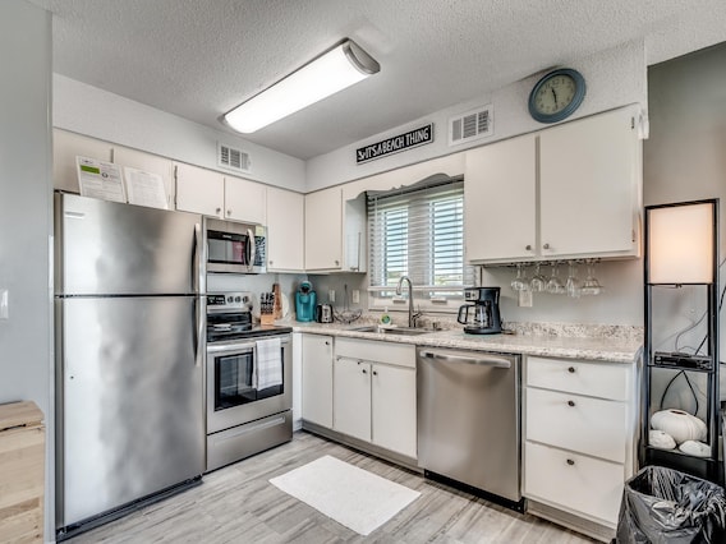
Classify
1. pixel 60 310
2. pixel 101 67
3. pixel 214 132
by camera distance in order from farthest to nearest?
1. pixel 214 132
2. pixel 101 67
3. pixel 60 310

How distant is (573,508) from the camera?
1.96 meters

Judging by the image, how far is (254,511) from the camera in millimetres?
2109

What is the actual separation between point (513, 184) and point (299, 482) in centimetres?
235

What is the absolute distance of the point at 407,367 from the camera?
2.59m

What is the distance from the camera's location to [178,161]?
2870mm

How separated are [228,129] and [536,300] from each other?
2744 millimetres

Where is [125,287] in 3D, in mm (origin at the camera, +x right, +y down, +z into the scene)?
(-1340, 90, 2090)

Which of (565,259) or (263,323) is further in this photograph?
(263,323)

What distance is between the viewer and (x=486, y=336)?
101 inches

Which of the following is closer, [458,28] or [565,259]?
[458,28]

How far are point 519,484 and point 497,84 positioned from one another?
2.42 m

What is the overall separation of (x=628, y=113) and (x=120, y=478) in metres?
3.40

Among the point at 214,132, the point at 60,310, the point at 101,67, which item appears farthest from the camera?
the point at 214,132

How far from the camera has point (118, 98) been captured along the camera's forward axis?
2.53 m

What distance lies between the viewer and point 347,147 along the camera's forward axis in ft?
11.6

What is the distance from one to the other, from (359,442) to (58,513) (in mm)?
1833

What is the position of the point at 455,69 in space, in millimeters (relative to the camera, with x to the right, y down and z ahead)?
(559, -1232, 2338)

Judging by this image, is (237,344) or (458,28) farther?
(237,344)

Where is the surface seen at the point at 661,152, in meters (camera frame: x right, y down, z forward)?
(1.79, -0.72, 2.37)

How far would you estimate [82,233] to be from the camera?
6.34ft

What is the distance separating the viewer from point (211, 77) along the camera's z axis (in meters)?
2.35

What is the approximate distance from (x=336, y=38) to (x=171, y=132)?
155 centimetres
